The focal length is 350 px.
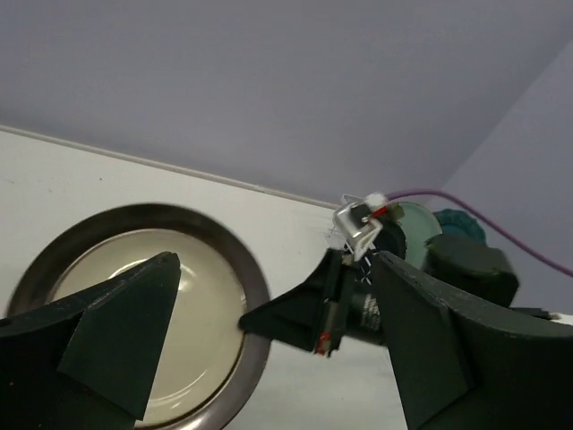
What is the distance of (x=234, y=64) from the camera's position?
0.674m

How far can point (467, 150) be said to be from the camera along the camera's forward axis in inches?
39.48

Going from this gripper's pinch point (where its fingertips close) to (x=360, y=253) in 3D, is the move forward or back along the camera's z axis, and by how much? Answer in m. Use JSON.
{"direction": "forward", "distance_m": 0.199}

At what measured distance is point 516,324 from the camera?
7.1cm

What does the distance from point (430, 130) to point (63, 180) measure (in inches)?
32.98

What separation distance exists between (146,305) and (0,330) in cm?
4.7

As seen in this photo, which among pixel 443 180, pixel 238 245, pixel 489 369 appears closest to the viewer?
pixel 489 369

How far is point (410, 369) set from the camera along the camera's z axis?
107mm

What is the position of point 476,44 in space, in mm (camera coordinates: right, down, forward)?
(422, -394, 778)

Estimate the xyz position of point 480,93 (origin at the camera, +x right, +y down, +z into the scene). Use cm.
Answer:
(48.2, -31.8, 87.4)

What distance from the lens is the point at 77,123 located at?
0.672 m

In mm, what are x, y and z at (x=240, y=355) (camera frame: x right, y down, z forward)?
(-46, 128, 331)

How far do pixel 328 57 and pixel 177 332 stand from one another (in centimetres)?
61.0

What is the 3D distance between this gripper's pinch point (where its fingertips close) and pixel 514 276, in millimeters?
217

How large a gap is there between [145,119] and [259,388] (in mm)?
549

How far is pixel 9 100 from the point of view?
61.5cm

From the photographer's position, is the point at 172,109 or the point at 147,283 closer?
the point at 147,283

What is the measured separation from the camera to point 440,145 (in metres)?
0.962

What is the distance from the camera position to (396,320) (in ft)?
0.395

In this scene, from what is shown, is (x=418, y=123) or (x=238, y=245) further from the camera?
(x=418, y=123)

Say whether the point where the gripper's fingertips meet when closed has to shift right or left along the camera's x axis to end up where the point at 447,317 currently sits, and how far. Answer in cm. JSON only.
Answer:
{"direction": "right", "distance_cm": 4.3}

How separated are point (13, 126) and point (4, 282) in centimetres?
37.4

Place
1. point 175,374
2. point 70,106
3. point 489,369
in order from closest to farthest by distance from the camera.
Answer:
point 489,369, point 175,374, point 70,106

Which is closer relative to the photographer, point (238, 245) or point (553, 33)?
point (238, 245)

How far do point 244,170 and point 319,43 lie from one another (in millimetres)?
327

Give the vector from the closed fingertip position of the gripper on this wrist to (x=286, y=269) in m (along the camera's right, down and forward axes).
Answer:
(0.002, 0.079, 0.535)

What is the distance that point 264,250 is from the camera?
0.694 metres
